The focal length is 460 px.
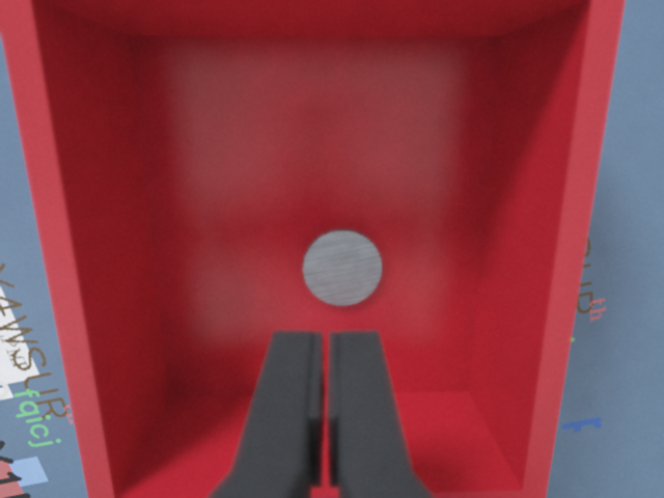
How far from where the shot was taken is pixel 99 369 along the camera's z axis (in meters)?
0.096

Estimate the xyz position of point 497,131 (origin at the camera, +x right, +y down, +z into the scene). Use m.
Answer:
(0.043, -0.030, 0.118)

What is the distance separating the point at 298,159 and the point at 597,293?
0.098m

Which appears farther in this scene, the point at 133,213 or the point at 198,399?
the point at 198,399

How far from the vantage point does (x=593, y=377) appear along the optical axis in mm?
146

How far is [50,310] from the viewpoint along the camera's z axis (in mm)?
135

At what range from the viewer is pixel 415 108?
0.119m

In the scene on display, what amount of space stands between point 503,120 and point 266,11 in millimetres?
63

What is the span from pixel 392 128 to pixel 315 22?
34 mm

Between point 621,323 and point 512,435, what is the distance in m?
0.060

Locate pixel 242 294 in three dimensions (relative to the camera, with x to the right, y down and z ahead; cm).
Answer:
(-2.6, 1.3, 13.2)

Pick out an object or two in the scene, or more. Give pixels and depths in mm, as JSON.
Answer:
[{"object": "tray", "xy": [287, 153], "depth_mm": 121}, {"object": "coin", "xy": [342, 267], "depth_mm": 128}]

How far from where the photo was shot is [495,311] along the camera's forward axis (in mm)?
120

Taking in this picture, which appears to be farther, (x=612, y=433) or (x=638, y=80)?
(x=612, y=433)

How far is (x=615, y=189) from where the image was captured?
0.129 m

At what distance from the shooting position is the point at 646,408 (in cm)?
15.0

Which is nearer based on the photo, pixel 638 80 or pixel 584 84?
pixel 584 84

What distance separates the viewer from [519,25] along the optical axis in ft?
0.330
